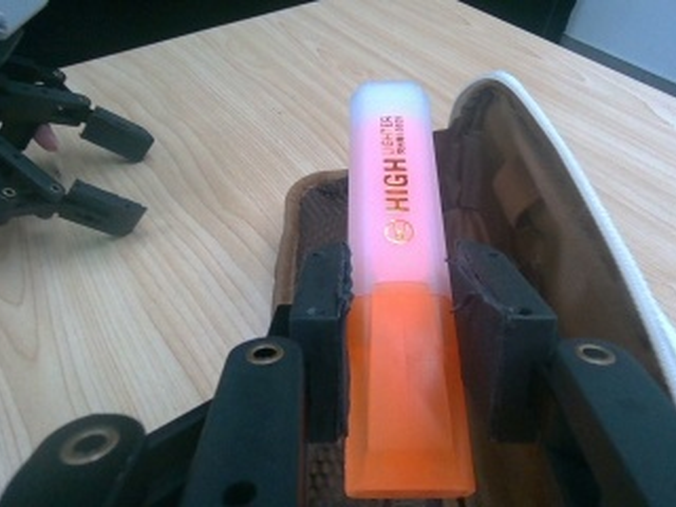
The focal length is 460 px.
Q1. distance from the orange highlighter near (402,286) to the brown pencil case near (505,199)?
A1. approximately 0.091 metres

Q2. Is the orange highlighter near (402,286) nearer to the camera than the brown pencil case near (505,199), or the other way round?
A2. the orange highlighter

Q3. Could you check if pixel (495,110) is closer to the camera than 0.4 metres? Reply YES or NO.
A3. YES

